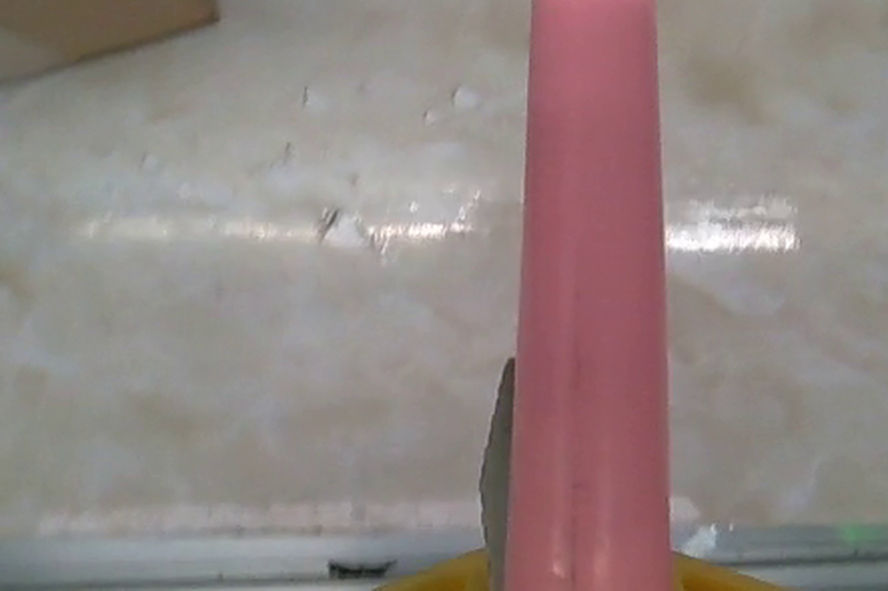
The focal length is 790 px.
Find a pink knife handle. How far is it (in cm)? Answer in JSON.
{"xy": [590, 561], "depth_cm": 6.2}
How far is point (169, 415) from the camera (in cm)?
25.5
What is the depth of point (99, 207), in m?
0.25
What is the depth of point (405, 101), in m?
0.25
